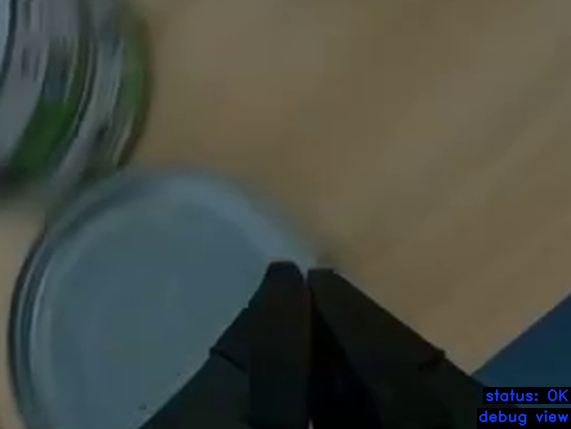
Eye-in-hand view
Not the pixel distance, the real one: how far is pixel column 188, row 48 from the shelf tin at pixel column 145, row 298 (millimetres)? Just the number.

78

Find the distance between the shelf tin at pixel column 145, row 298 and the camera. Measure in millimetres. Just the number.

164

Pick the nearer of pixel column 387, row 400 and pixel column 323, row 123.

pixel column 387, row 400

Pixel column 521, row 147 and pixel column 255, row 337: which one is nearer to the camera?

pixel column 255, row 337

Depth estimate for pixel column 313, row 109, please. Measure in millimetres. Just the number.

187

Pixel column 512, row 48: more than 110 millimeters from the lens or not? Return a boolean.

True

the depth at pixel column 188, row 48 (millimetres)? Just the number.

200

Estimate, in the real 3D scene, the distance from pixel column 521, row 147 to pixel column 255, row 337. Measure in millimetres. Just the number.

112

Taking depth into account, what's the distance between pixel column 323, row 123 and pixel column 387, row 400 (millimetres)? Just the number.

125

